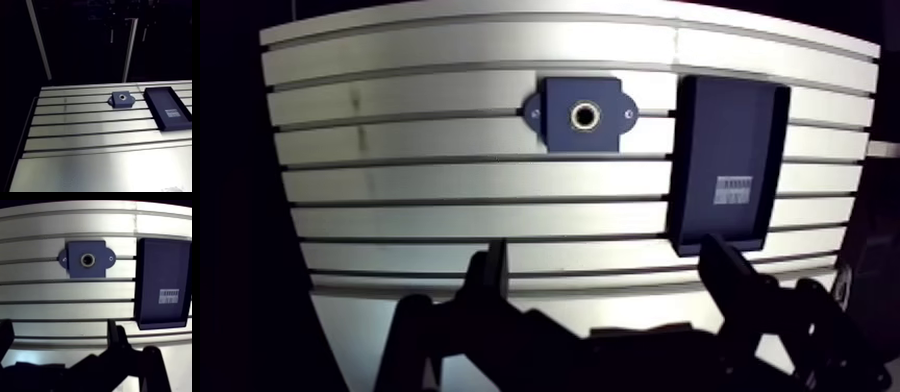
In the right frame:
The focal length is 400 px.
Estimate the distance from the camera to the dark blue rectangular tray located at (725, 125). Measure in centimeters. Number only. 41.1
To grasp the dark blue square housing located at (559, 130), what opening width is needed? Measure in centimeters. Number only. 7.6
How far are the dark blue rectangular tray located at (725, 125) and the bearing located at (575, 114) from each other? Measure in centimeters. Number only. 17.7
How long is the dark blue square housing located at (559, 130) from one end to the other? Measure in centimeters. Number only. 12.5
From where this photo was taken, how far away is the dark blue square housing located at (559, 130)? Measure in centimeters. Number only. 39.3
